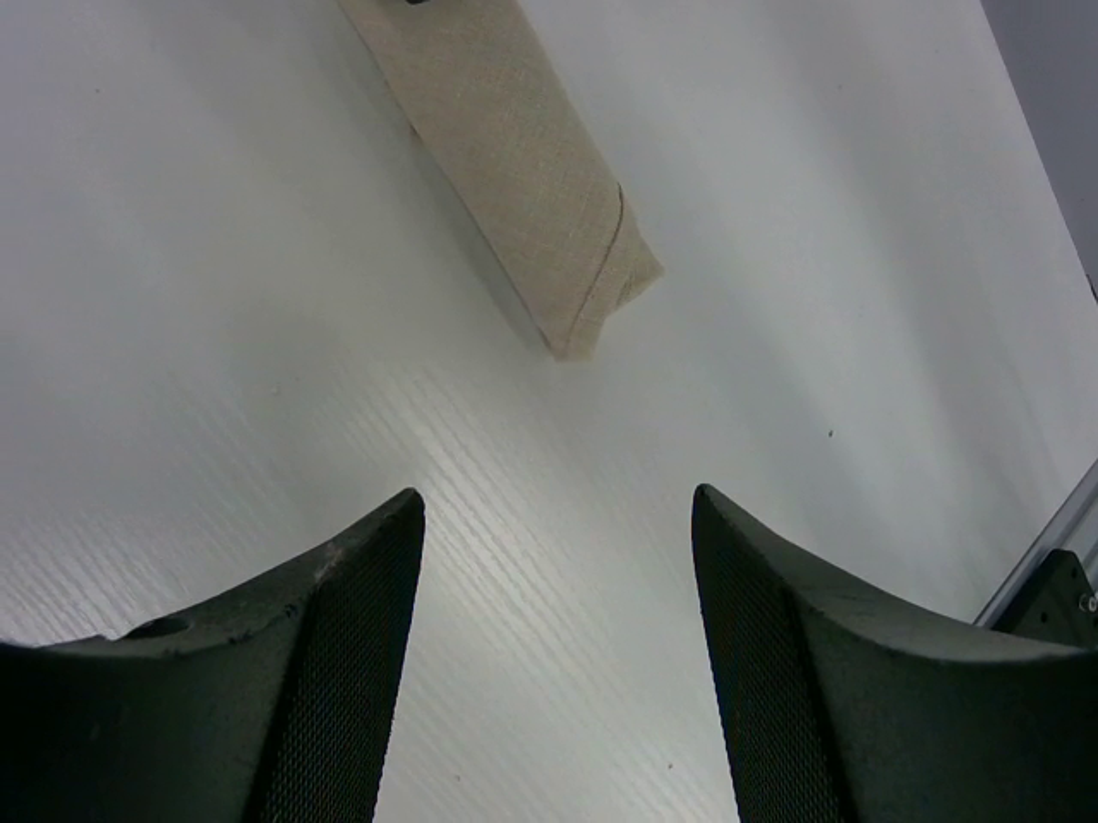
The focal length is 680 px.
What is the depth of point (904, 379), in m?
0.364
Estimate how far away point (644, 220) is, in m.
0.292
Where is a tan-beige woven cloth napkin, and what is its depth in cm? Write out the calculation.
Position in the image: (470, 76)
Endpoints: (453, 185), (576, 113)
Size in the image = √((576 − 453)² + (185 − 113)²) = 143 px
Actual size ≈ 5.2 cm
Distance from the camera = focal length × actual size ÷ size in the image = 680 × 5.2 ÷ 143 = 24.7 cm
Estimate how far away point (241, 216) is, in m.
0.221
